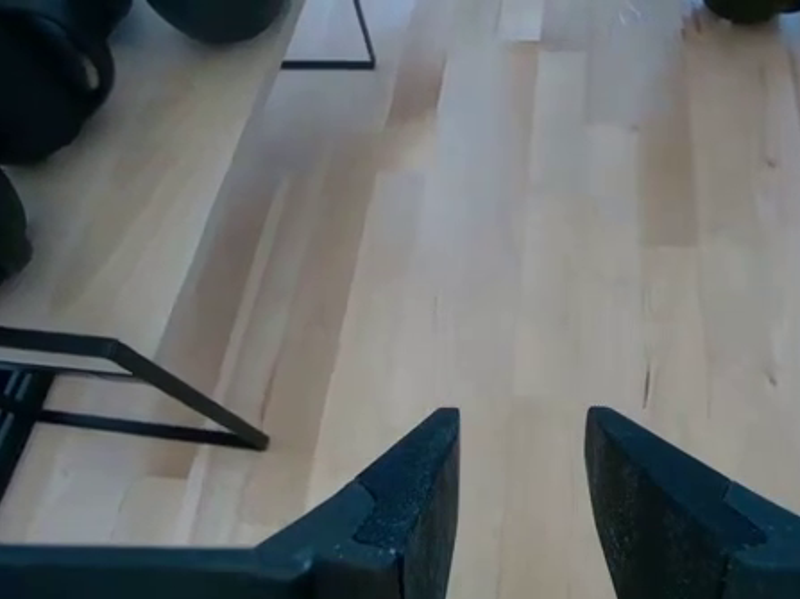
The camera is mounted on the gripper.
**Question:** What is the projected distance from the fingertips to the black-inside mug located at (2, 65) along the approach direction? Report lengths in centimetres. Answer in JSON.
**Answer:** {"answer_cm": 24.9}

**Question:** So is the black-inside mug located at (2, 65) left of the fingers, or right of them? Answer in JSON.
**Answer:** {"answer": "left"}

